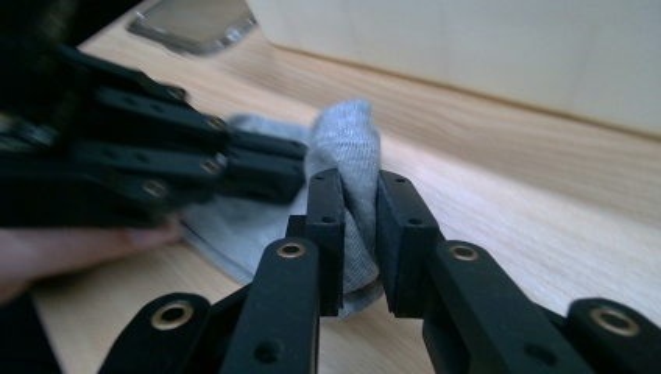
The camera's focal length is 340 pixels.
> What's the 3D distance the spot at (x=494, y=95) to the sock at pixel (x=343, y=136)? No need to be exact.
10 cm
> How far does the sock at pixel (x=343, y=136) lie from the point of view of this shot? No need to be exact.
10 cm
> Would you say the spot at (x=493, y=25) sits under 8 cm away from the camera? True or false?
false
